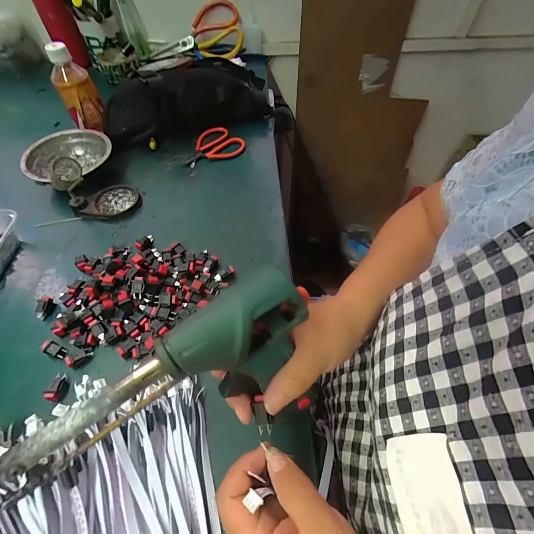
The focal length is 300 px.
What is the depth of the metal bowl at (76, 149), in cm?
48.0
